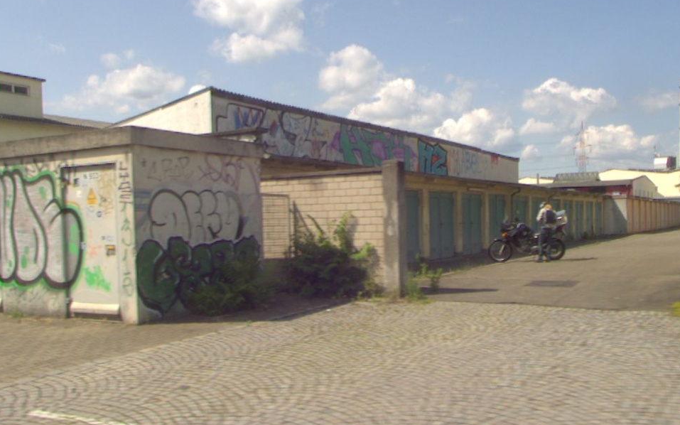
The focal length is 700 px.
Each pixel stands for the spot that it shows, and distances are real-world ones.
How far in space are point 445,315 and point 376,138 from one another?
18.7 metres

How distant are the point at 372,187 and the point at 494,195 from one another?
15029mm

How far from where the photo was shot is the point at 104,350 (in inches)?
319

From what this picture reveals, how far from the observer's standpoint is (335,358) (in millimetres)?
7510

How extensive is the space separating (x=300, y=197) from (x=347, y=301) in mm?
2408

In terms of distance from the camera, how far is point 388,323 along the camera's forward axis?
9610mm

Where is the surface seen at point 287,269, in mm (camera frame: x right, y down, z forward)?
(-979, 1014, 12869)

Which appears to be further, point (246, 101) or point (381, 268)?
point (246, 101)

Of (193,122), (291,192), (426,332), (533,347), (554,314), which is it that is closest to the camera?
(533,347)

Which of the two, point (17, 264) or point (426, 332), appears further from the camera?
point (17, 264)

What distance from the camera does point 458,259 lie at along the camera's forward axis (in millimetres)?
21789

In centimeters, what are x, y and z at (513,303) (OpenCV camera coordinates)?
(276, 139, 1108)

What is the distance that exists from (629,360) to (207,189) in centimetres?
679

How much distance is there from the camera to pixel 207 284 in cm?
1074

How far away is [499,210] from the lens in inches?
1058

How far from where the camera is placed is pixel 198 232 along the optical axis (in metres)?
10.8

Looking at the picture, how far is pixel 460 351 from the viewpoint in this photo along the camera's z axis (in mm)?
7551

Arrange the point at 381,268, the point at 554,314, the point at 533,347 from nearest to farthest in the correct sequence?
the point at 533,347 → the point at 554,314 → the point at 381,268

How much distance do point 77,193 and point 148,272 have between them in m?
1.66

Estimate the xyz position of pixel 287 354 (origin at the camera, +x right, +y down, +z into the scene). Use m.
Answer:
(-0.60, 1.54, 7.79)

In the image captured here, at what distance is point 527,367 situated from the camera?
667 cm

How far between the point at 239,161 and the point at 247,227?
3.57 ft

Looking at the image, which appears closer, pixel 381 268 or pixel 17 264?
pixel 17 264
